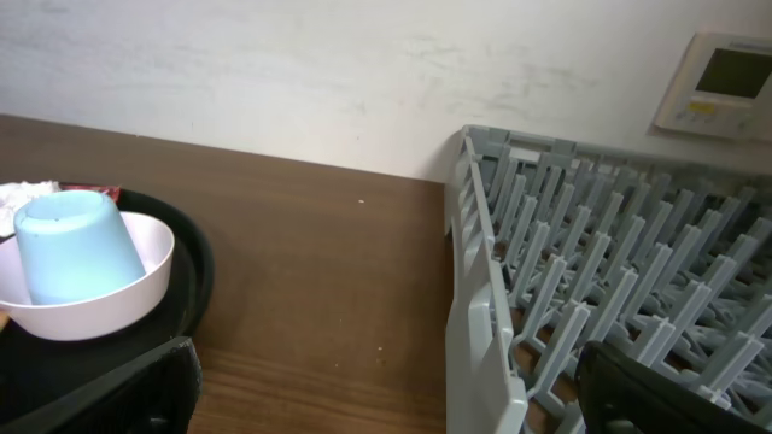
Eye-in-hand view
Query: Align with the white bowl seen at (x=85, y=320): left or right?
A) right B) left
Result: B) left
Query: Align with the blue cup: left or right?
A) right B) left
Result: B) left
Query: From where this photo was taken, how far away is the white bowl?
A) 27 cm B) 65 cm C) 41 cm D) 17 cm
Result: A) 27 cm
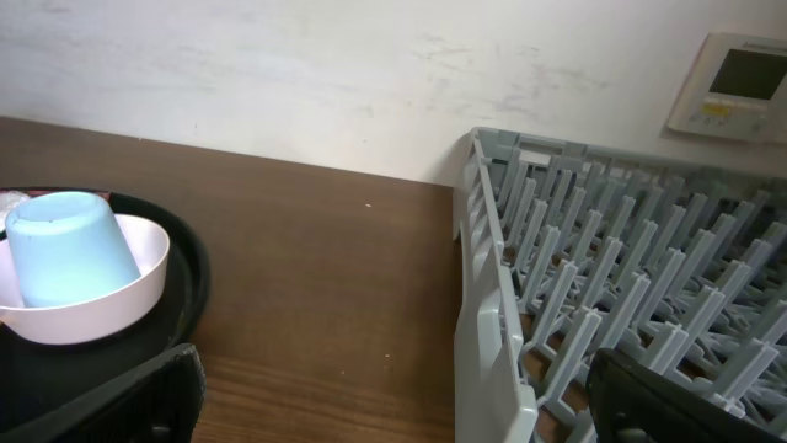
Query: Align with the blue cup: left or right?
A) right B) left
Result: B) left
Query: Align with the white bowl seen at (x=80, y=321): left or right?
A) left B) right
Result: A) left
Query: From where this photo was taken, how far away is the blue cup?
A) 63 cm B) 40 cm C) 26 cm
Result: C) 26 cm
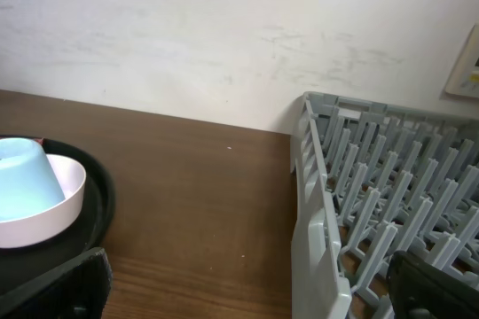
Query: Align with the white bowl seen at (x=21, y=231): left or right?
A) right B) left
Result: B) left
Query: Align with the blue cup: left or right?
A) right B) left
Result: B) left
Query: From where this photo was taken, how far away is the blue cup?
A) 26 cm B) 13 cm
Result: A) 26 cm
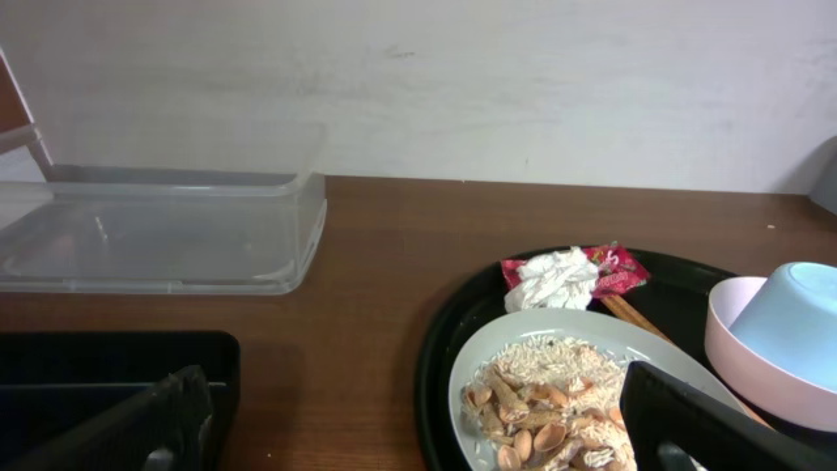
Query: Align with the dish seen at (x=611, y=334): left or right?
A) right B) left
Result: A) right
Query: Align with the black tray seen at (x=670, y=300): left or right?
A) left B) right
Result: B) right
Query: From where this photo was taken, how far away is the black tray seen at (x=670, y=300)?
A) 85 cm B) 39 cm
Result: B) 39 cm
